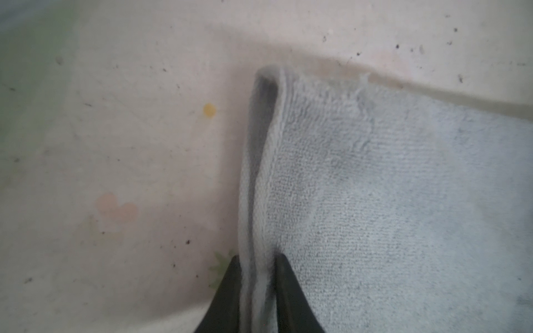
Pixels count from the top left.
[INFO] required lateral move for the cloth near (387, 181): right
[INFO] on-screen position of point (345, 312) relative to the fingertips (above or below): below
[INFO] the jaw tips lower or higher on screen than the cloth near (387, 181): lower
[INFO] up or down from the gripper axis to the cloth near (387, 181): up
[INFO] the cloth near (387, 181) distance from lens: 3.7 inches
